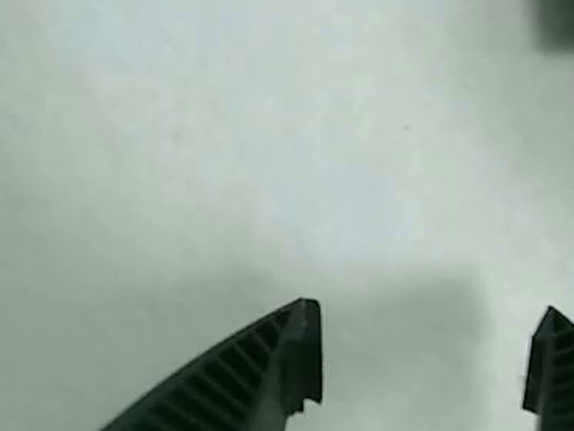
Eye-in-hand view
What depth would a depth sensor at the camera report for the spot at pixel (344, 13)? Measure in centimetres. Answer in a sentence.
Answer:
The depth is 14.1 centimetres.
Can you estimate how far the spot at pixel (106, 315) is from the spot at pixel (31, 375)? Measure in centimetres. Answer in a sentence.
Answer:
They're about 1.7 centimetres apart.
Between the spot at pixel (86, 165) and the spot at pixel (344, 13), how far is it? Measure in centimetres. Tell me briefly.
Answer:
roughly 5.9 centimetres
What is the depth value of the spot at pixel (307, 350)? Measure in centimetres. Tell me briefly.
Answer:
Somewhere near 11.5 centimetres.
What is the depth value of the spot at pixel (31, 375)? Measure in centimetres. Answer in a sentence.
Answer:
I'd estimate 13.7 centimetres.
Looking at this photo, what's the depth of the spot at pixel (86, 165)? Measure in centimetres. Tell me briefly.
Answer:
Roughly 14.0 centimetres.
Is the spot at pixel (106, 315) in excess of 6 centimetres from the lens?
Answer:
yes
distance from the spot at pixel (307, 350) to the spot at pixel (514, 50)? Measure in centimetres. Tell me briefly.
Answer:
Looks like 7.4 centimetres.
